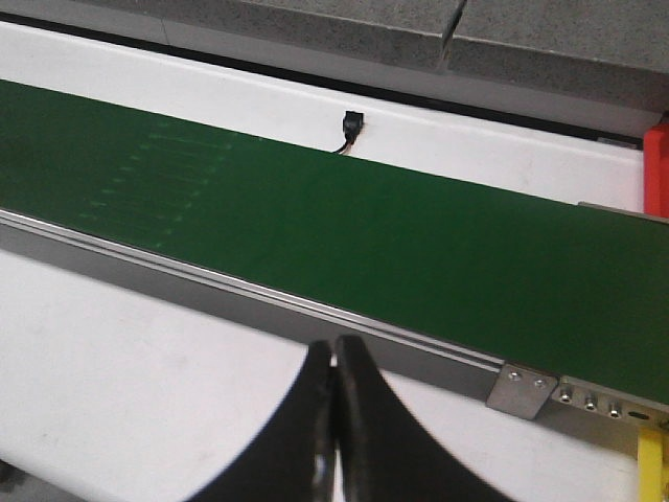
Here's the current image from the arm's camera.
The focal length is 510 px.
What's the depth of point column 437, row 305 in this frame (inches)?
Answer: 13.9
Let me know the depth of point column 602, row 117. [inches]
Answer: 20.8
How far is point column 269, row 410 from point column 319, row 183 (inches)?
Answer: 7.2
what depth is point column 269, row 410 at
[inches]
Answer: 15.1
